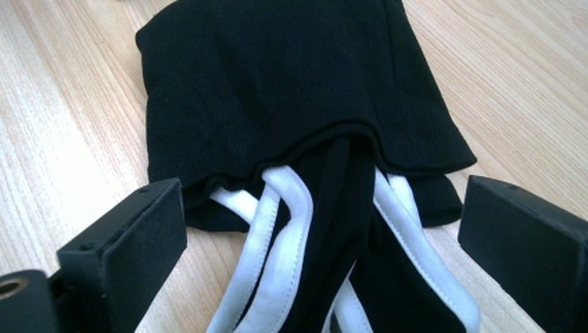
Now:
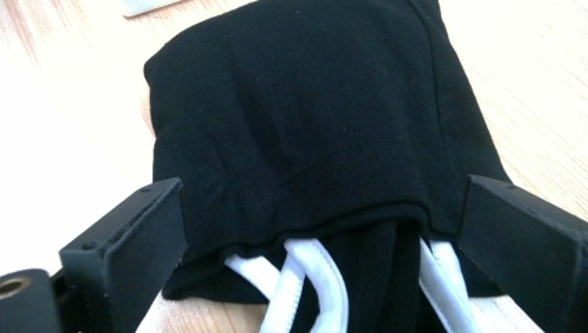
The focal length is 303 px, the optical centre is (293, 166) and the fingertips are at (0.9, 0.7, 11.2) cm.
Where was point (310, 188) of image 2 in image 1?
[281, 123]
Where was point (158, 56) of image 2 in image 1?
[148, 26]
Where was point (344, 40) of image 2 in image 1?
[310, 6]
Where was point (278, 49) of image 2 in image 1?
[253, 14]
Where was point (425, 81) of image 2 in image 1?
[381, 44]
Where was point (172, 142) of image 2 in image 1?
[163, 98]
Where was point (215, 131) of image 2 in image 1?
[201, 87]
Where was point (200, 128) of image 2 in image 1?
[187, 84]
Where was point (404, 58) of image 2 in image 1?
[362, 23]
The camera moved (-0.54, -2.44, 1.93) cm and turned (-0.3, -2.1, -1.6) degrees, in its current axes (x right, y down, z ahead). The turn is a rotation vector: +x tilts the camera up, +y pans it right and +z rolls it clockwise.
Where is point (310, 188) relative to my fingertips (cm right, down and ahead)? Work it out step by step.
Same point in image 1: (281, 123)
Lens distortion: small
With the camera's turn undone = (281, 123) rotated by (0.3, 2.1, 1.6) degrees = (293, 121)
Disparity in y = 121 - 188 = -67 px
Pixels from centre = 121 - 166 = -45 px
Depth = (focal length × move down - pixels from centre × move ahead) / disparity = (303 × (-2.44) - (-45) × 1.93) / (-67) = (-739.32 - (-86.85)) / (-67) = -652.47 / (-67) = 9.7 cm
Right of the camera = (x - centre x) × depth / focal length = (310 - 293) × 9.7 / 303 = 0.5 cm
Down from the camera = (y - centre y) × depth / focal length = (188 - 166) × 9.7 / 303 = 0.7 cm
Offset = (right, down, depth) - fingertips = (0.5, 0.7, 9.7) - (0.9, 0.7, 11.2) = (-0.4, 0.0, -1.5) cm
Would closing now pinch that exact spot? yes
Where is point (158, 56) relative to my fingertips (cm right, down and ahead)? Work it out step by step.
Same point in image 1: (148, 26)
Lens distortion: small
With the camera's turn undone = (148, 26) rotated by (0.3, 2.1, 1.6) degrees = (165, 23)
Disparity in y = 23 - 56 = -33 px
Pixels from centre = 23 - 166 = -143 px
Depth = (focal length × move down - pixels from centre × move ahead) / disparity = (303 × (-2.44) - (-143) × 1.93) / (-33) = (-739.32 - (-275.99)) / (-33) = -463.33 / (-33) = 14.0 cm
Right of the camera = (x - centre x) × depth / focal length = (158 - 293) × 14.0 / 303 = -6.2 cm
Down from the camera = (y - centre y) × depth / focal length = (56 - 166) × 14.0 / 303 = -5.1 cm
Offset = (right, down, depth) - fingertips = (-6.2, -5.1, 14.0) - (0.9, 0.7, 11.2) = (-7.1, -5.8, 2.8) cm
Would closing now pinch that exact spot? no
